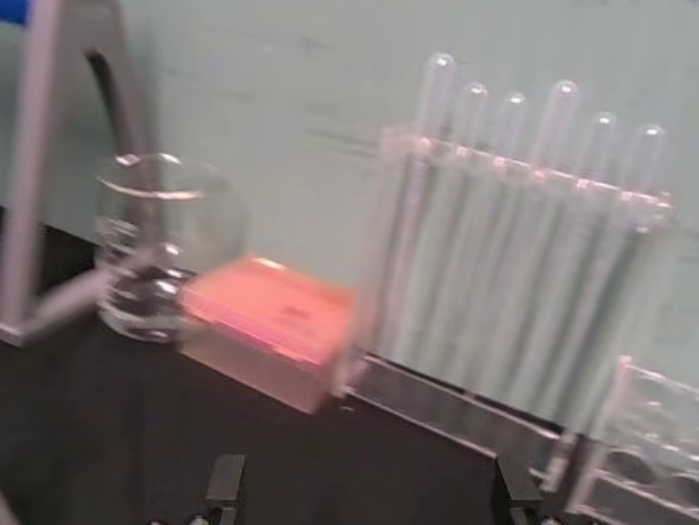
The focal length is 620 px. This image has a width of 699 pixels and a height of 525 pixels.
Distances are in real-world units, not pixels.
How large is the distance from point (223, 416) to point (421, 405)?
138 mm

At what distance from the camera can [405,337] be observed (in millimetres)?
471

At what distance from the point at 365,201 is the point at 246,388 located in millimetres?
158

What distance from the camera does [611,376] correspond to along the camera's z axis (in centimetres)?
40.5

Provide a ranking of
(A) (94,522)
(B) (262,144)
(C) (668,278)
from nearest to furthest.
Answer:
1. (A) (94,522)
2. (C) (668,278)
3. (B) (262,144)

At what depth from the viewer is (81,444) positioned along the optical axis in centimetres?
34.8

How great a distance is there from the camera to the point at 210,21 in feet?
1.497

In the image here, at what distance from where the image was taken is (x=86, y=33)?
39.7 centimetres

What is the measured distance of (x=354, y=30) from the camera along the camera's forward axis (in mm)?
412

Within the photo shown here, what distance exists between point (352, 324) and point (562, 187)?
16.3 centimetres

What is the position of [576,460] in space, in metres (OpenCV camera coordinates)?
(0.149, 0.130, 0.398)

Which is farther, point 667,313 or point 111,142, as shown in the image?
point 111,142

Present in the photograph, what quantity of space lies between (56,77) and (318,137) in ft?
0.579

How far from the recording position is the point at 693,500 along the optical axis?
0.346 m

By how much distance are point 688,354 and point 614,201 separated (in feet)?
0.371

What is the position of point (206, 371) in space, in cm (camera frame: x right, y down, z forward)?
(-10.1, 7.7, 42.9)

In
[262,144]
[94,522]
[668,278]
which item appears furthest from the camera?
[262,144]

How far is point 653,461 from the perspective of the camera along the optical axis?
349 millimetres

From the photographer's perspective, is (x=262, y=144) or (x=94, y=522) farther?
(x=262, y=144)

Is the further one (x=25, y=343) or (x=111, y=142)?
(x=111, y=142)

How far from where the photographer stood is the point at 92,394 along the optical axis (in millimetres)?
388

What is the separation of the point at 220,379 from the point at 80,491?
125 mm

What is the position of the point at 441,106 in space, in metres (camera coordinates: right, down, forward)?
(0.059, -0.101, 0.401)
